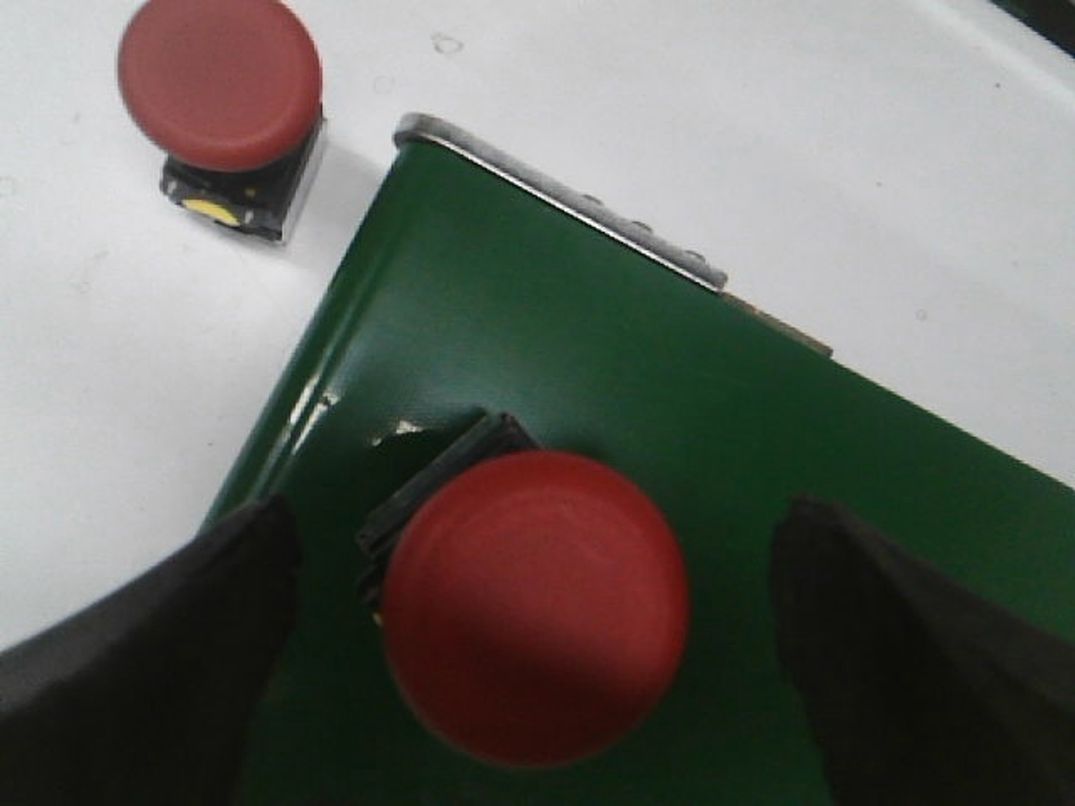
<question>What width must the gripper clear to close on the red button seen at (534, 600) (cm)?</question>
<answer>4.4cm</answer>
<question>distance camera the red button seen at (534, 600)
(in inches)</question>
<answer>4.5in</answer>
